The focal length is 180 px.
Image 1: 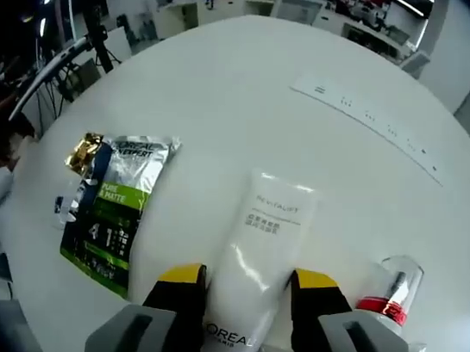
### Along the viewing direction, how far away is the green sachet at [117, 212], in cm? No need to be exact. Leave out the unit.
14

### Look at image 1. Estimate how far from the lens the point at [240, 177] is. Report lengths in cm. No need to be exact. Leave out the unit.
16

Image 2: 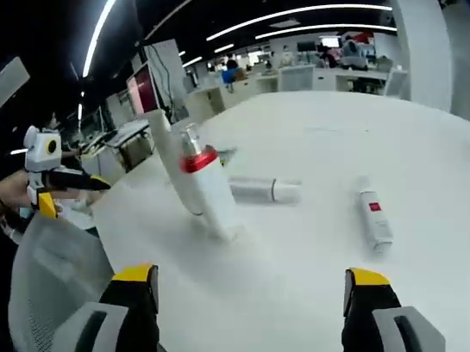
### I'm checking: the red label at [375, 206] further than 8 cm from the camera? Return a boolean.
true

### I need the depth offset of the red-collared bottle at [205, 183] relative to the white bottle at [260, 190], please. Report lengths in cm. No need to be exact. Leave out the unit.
-9

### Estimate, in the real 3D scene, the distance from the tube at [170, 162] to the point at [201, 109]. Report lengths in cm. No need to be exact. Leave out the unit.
390

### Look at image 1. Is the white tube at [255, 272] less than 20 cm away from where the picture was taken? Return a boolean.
true

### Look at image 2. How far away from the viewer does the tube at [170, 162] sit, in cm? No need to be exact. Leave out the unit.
22

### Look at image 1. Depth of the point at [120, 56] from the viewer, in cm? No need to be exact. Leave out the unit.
115

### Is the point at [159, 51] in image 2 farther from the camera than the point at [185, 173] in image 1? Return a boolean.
true

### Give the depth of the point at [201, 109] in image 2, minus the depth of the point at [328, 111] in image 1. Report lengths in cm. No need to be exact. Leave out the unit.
357

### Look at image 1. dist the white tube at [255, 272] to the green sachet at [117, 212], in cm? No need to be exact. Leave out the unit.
13

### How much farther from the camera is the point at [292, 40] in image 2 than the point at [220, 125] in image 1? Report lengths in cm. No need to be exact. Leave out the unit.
409

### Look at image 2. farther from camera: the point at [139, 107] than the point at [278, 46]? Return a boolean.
false

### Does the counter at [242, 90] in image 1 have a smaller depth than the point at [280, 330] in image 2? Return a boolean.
false

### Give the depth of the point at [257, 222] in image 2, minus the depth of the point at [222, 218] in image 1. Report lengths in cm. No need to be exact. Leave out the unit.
12

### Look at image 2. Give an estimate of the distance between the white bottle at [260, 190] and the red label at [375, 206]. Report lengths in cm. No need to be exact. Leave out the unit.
17

